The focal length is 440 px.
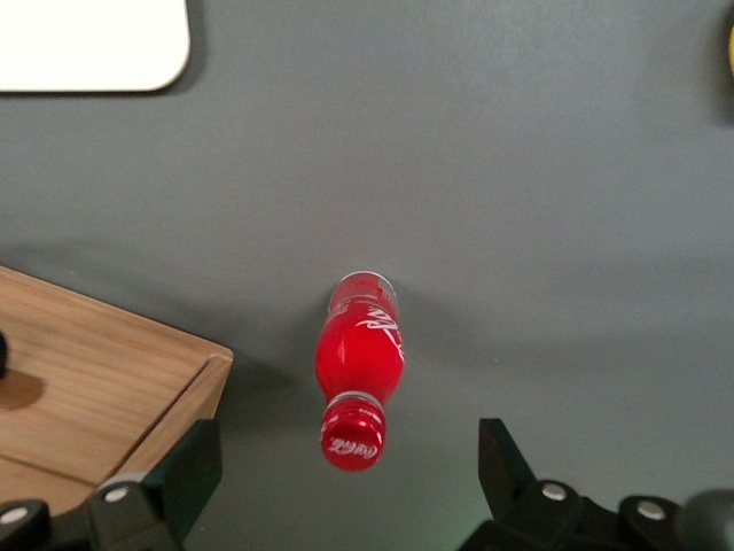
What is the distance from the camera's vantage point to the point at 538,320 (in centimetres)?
36.7

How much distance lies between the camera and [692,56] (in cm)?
31.4

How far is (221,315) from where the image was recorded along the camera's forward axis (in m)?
0.361

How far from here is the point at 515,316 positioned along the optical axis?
1.199ft

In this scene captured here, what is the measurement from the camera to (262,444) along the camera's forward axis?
39.5 centimetres

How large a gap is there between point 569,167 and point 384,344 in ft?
0.678

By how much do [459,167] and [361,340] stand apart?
164 millimetres

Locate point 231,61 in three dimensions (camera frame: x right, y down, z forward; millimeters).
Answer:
(-100, -151, 309)

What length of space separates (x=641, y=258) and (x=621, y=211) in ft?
0.146

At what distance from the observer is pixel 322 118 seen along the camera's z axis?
1.053ft

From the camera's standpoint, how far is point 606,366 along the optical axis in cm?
38.0

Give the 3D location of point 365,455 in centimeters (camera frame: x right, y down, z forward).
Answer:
(-0.3, 7.6, 18.6)

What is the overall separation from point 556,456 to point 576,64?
0.331m

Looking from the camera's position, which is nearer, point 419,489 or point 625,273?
point 625,273

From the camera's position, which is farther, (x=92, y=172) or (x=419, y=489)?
(x=419, y=489)

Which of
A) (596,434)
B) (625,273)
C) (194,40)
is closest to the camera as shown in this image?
(194,40)

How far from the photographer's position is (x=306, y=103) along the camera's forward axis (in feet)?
1.043

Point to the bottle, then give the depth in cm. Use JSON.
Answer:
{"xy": [360, 357], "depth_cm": 23.4}
